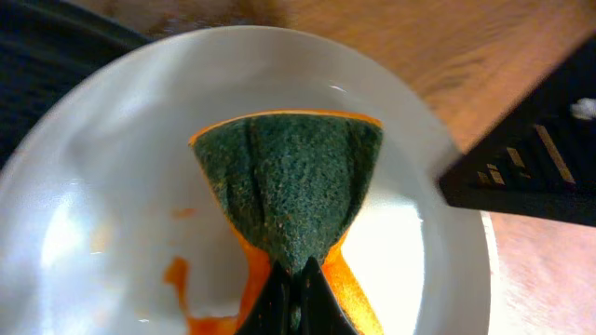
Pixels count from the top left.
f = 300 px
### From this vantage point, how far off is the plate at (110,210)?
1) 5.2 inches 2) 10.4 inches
1

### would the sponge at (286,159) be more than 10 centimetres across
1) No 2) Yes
1

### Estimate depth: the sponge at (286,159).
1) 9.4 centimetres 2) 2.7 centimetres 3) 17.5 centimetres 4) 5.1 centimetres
1

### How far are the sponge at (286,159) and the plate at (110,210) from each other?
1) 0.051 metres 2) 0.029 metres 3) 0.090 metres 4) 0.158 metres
3

